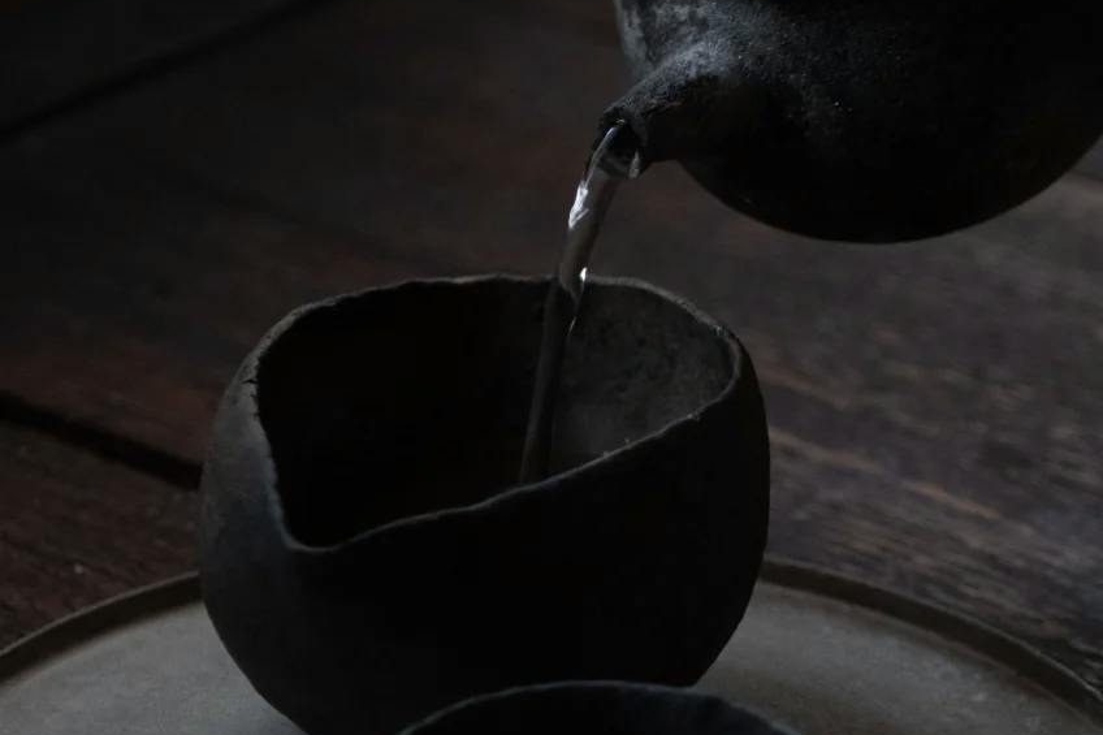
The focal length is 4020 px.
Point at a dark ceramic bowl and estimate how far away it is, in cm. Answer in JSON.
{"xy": [442, 515], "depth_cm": 69.1}
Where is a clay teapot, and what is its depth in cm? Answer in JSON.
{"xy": [861, 14], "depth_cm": 74.1}
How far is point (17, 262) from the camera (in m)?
0.99
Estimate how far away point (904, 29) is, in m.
0.74
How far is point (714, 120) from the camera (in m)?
0.75
